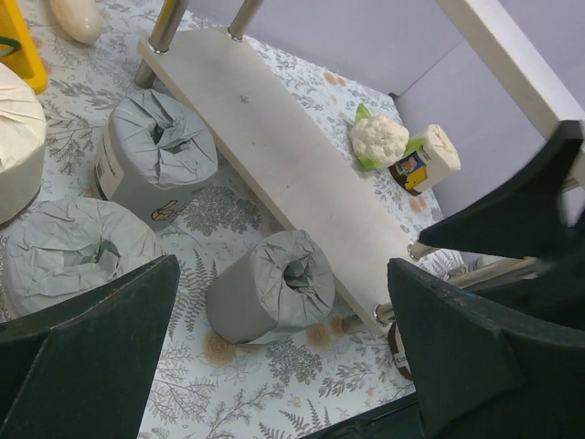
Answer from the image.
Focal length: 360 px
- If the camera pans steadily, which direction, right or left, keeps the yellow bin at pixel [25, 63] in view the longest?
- Left.
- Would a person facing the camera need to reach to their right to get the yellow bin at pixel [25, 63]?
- Yes.
